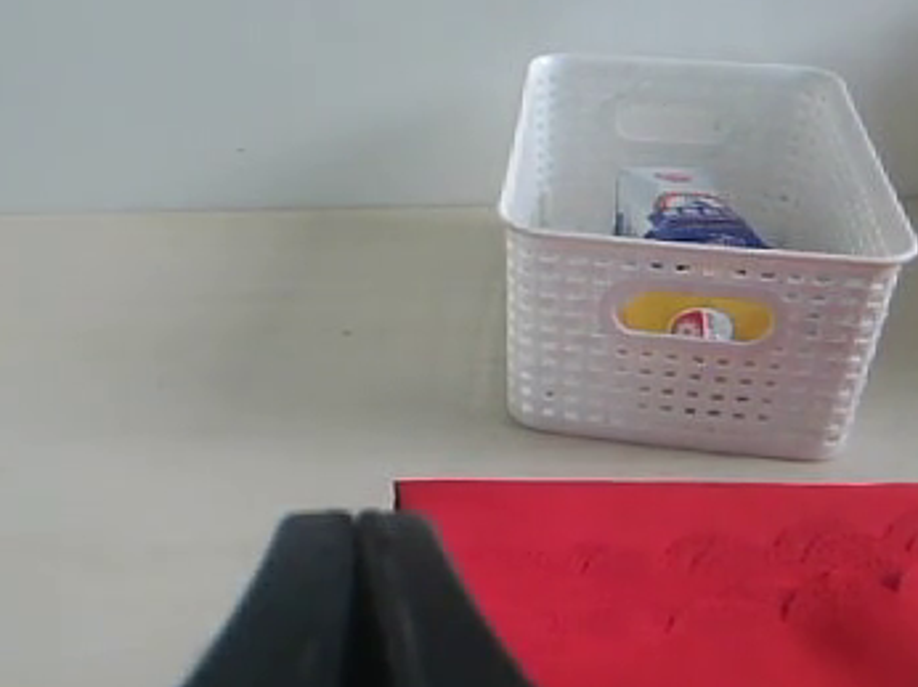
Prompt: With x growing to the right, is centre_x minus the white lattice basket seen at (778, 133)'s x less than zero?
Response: Yes.

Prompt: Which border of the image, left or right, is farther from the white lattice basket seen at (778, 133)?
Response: Left.

